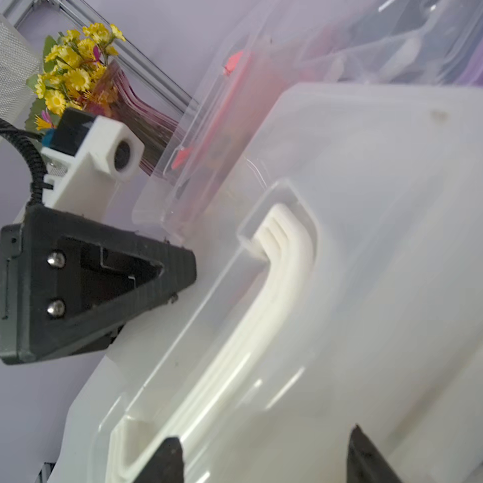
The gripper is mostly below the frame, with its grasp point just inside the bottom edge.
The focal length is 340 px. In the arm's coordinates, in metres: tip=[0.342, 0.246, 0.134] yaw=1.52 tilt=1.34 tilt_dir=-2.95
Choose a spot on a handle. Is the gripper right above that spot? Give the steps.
Handle: at (249, 336)
Where the gripper would land: (342, 482)
Offset right in the image ≈ 0.008 m (measured in the arm's xy plane; from this camera angle, the point appears left of the landing spot)
Offset up in the image ≈ 0.027 m
Image right, in the arm's axes = (cos(yaw), sin(yaw)) = (cos(1.52), sin(1.52)) = (0.051, 0.999)
Image up, in the arm's axes = (-sin(yaw), cos(yaw)) = (-0.999, 0.051)
Move = offset right × image right + offset up × image up = 0.008 × (0.051, 0.999) + 0.027 × (-0.999, 0.051) = (-0.027, 0.009) m
Target = tip + move = (0.342, 0.246) + (-0.027, 0.009) = (0.315, 0.255) m
Distance to move = √((-0.027)² + 0.009²) = 0.028 m
Lined up (within 0.02 m)? 0.028 ≥ 0.02, so no
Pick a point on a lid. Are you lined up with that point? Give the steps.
Lid: at (384, 228)
Where the gripper would land: (342, 482)
Offset right in the image ≈ 0.054 m
Offset up in the image ≈ 0.043 m
Image right, in the arm's axes = (cos(yaw), sin(yaw)) = (cos(1.52), sin(1.52)) = (0.051, 0.999)
Image up, in the arm's axes = (-sin(yaw), cos(yaw)) = (-0.999, 0.051)
Move = offset right × image right + offset up × image up = 0.054 × (0.051, 0.999) + 0.043 × (-0.999, 0.051) = (-0.040, 0.056) m
Target = tip + move = (0.342, 0.246) + (-0.040, 0.056) = (0.302, 0.302) m
Distance to move = √((-0.040)² + 0.056²) = 0.069 m
Lined up (within 0.02 m)? 0.069 ≥ 0.02, so no
